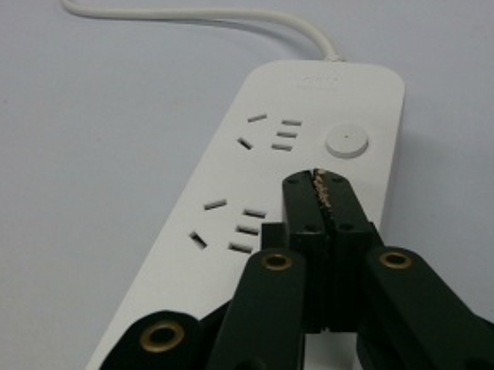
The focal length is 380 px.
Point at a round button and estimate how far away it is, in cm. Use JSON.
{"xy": [348, 140], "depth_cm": 12.8}
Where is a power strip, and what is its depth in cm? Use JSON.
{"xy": [312, 117], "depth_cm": 14.1}
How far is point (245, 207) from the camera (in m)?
0.121
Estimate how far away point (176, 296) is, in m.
0.106
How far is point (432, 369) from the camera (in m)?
0.049
